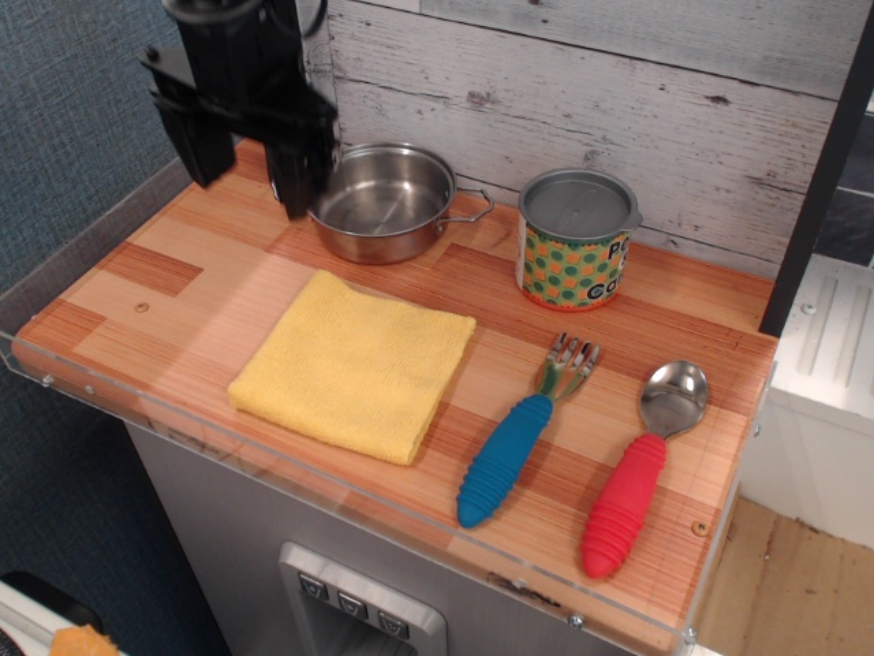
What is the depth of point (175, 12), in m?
0.324
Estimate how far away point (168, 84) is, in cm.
38.8
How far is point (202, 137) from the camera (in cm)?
40.7
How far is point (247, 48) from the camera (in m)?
0.347
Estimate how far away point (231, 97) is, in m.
0.360
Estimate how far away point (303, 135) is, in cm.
36.4
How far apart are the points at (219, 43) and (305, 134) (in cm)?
5.1
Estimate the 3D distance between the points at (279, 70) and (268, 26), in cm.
2.3
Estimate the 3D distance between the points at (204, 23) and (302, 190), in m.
0.085
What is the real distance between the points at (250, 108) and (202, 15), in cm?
4.7
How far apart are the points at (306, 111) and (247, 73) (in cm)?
2.9
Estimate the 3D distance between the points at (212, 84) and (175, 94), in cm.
3.8
